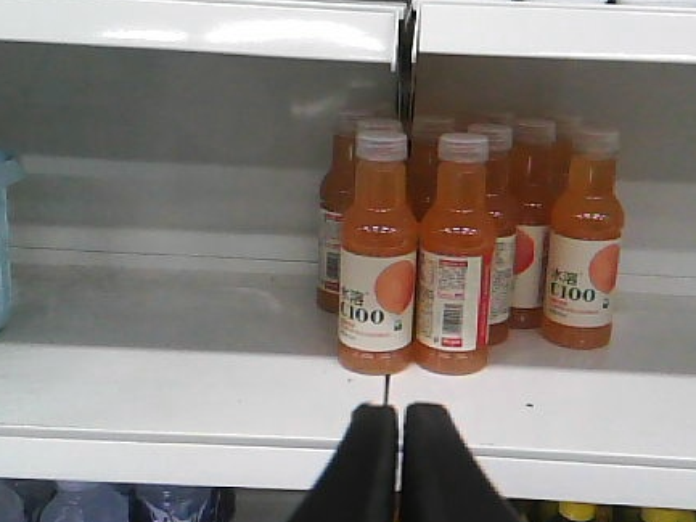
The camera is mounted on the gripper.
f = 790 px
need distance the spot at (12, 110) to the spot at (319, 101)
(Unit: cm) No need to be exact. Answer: My estimate is 32 cm.
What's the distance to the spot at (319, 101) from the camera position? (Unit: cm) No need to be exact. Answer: Its depth is about 83 cm.
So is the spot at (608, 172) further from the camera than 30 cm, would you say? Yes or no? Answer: Yes.
